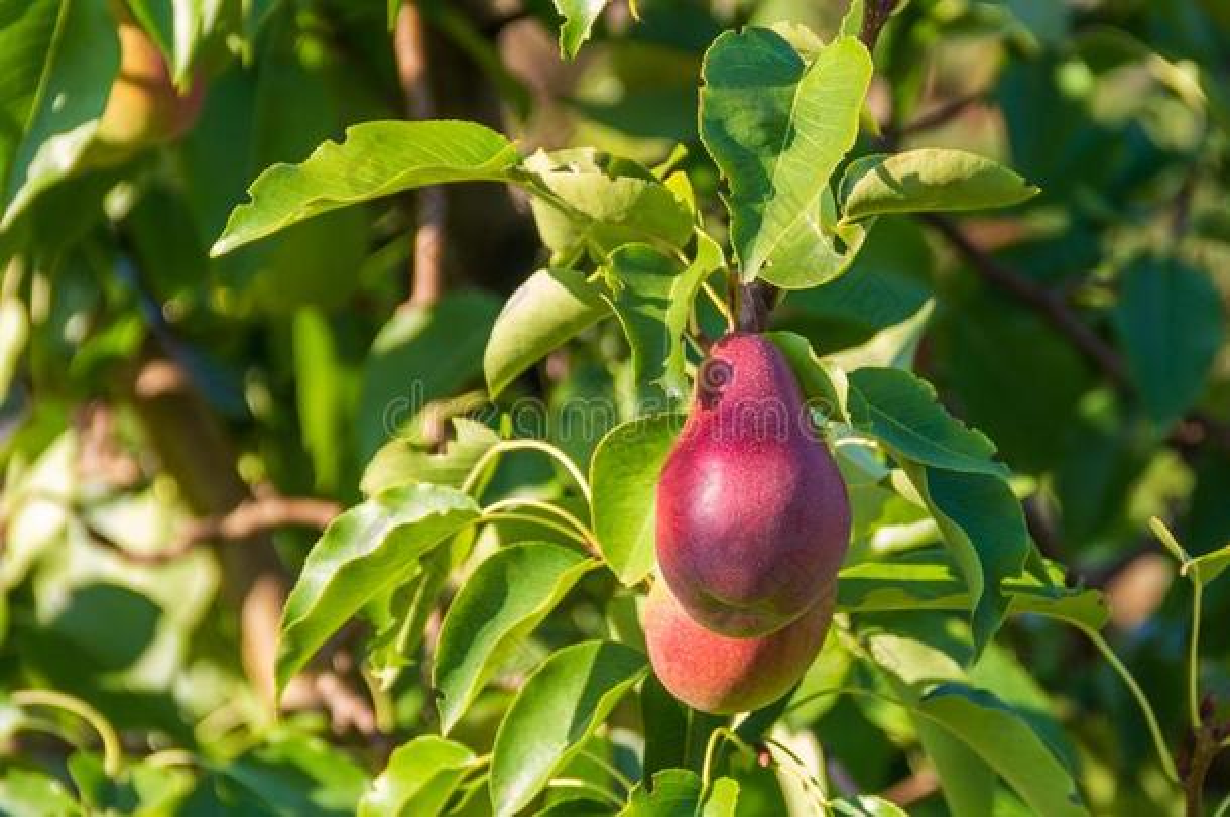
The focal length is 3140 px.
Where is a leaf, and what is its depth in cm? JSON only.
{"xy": [367, 172], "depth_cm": 94.9}
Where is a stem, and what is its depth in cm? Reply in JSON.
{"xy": [1138, 698], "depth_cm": 110.1}
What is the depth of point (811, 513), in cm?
90.6
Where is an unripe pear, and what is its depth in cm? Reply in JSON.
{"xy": [751, 499], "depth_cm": 90.4}
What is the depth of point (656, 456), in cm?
95.4
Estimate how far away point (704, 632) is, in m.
0.944
